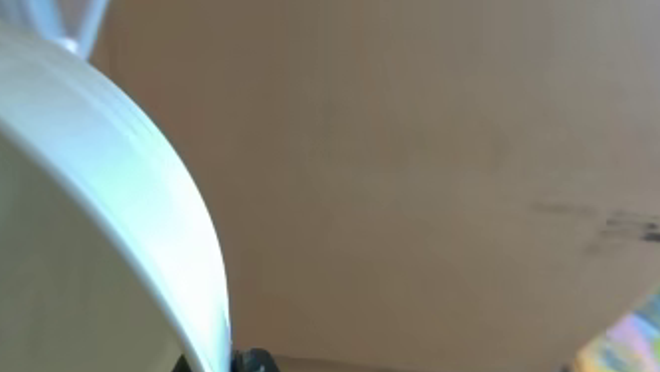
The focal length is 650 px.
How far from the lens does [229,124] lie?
763 mm

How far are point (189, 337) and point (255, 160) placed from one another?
75.5cm

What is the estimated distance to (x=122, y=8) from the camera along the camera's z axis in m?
0.620

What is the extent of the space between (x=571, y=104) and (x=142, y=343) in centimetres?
68.7

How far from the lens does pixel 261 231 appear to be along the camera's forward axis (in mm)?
966

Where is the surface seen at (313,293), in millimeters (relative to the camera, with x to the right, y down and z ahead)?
(-33, 181, 1122)

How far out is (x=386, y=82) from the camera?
27.77 inches

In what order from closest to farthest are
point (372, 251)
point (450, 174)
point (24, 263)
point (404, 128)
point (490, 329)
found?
point (24, 263), point (404, 128), point (450, 174), point (372, 251), point (490, 329)

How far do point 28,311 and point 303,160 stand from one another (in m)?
0.703

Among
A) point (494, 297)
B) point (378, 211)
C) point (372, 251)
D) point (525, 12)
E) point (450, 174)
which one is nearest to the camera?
point (525, 12)

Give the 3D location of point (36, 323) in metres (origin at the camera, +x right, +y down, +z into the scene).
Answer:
(-0.058, 0.027, 0.121)

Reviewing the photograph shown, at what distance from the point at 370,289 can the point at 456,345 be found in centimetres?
27.1

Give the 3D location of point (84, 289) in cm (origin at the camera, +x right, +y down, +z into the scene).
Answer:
(-4.6, 1.9, 11.7)

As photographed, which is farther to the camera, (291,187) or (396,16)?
(291,187)

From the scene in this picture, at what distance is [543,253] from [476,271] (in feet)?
0.338

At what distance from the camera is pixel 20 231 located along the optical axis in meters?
0.112

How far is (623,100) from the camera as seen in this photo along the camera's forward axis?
72.8 centimetres

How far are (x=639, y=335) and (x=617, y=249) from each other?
0.791 m

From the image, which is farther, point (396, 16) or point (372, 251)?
point (372, 251)

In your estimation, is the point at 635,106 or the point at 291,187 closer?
the point at 635,106

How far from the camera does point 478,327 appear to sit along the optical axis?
120.7 centimetres

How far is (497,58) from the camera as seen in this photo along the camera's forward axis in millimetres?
678

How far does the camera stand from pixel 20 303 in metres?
0.120
